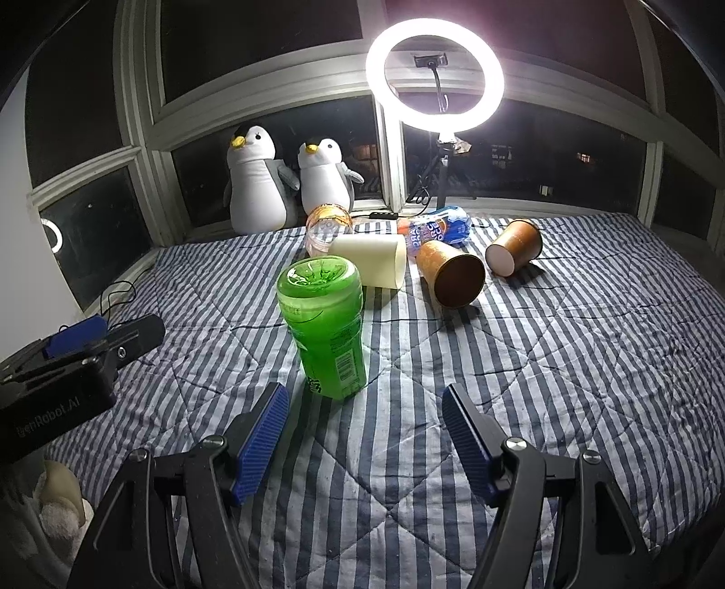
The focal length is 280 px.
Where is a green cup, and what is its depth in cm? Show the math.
Position in the image: (327, 327)
Opposite edges: (289, 329), (361, 326)
Size in pixels = √((361 − 289)² + (329 − 326)²) = 72 px
True size ≈ 5.6 cm
Depth = focal length × true size ÷ size in pixels = 280 × 5.6 ÷ 72 = 21.8 cm
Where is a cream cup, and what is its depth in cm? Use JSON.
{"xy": [374, 261], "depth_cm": 35.6}
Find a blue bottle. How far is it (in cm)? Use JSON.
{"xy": [435, 231], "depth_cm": 43.0}
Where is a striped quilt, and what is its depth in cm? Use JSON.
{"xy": [567, 363], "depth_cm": 24.5}
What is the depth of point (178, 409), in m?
0.254
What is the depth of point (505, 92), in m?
0.453
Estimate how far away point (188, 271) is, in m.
0.534
